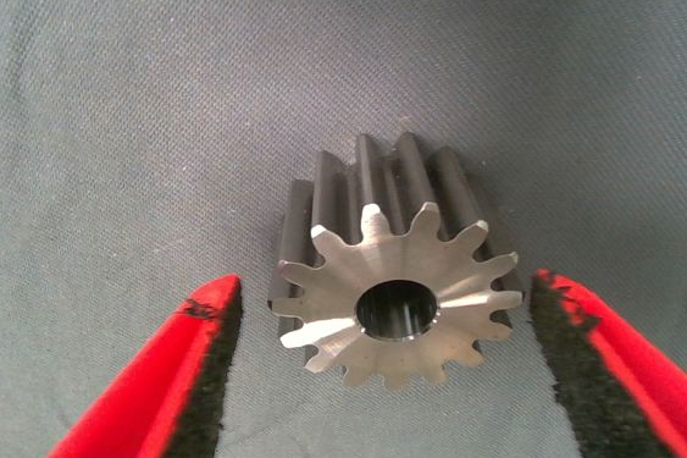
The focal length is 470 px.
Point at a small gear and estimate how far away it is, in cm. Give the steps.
Location: (394, 305)
Opposite edges: (362, 382), (448, 155)
Apparent size = sqrt((448 - 362)**2 + (382 - 155)**2) = 243 px
Physical size ~ 4.9 cm
Depth = focal length * physical size / apparent size = 470 * 4.9 / 243 = 9.5 cm
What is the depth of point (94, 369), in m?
0.134
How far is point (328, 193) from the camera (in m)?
0.087
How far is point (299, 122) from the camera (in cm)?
10.0
